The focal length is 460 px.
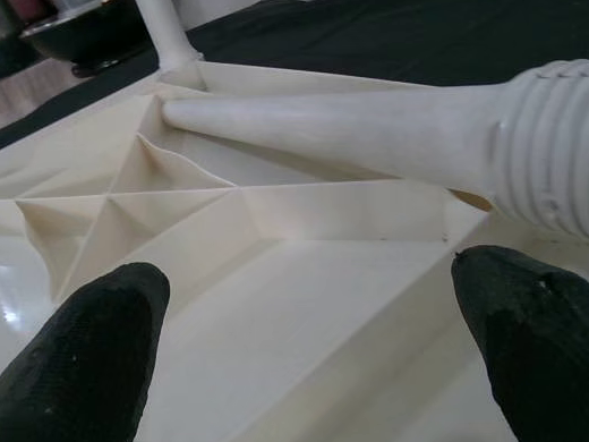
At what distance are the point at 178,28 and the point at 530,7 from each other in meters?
0.360

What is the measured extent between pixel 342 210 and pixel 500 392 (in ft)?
0.472

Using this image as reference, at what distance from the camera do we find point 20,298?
0.265 metres

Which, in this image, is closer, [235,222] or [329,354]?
[329,354]

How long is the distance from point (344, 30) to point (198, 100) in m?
0.274

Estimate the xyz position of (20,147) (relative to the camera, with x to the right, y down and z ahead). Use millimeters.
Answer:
(-269, -72, 447)

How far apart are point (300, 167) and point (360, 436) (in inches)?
7.04

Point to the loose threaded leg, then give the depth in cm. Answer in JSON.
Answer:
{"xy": [391, 137], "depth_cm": 18.3}

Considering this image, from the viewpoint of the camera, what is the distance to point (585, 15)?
0.405m

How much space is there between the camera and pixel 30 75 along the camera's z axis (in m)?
1.156

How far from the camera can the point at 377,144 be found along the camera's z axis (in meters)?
0.192

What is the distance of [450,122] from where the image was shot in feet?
0.508

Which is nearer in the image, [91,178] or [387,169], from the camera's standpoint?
[387,169]

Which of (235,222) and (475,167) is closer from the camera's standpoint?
(475,167)

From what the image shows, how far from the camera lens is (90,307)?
75 millimetres

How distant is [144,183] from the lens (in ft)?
1.037

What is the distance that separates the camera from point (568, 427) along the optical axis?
0.217 feet

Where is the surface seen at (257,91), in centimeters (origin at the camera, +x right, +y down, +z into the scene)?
(-3.2, -11.3, 40.5)
